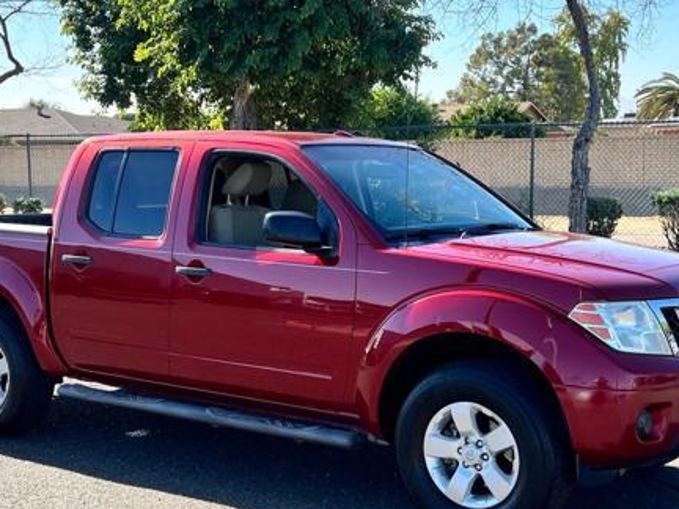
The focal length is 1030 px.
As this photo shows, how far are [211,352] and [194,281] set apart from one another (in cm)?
39

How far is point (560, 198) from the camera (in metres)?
32.9

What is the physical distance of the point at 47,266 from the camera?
6.02 m

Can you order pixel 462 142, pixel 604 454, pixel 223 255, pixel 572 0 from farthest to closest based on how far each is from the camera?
pixel 462 142, pixel 572 0, pixel 223 255, pixel 604 454

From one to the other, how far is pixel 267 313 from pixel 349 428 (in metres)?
0.70

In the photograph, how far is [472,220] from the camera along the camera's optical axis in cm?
565

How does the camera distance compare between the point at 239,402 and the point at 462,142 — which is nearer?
the point at 239,402

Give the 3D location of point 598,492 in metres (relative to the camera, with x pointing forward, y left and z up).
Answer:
(5.41, -1.35, -1.24)

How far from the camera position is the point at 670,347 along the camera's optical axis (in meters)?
4.48

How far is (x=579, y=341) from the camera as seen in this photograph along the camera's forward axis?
173 inches

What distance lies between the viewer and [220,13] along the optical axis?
16.4 meters

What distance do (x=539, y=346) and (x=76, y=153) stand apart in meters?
3.25

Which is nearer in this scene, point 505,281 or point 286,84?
point 505,281

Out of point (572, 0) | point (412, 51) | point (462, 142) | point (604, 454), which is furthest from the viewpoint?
point (462, 142)

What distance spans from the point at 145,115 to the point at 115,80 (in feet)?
3.69

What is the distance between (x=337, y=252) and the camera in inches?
198

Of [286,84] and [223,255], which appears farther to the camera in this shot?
[286,84]

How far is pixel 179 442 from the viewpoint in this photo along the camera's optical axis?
6.32m

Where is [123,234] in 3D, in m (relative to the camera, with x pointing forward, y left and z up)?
(5.83, 1.23, 0.11)

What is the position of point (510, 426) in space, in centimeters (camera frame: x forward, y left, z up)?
(453, -75, -75)

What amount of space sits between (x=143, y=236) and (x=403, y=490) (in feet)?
6.55

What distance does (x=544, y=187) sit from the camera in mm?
33791

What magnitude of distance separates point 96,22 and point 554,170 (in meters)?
17.8
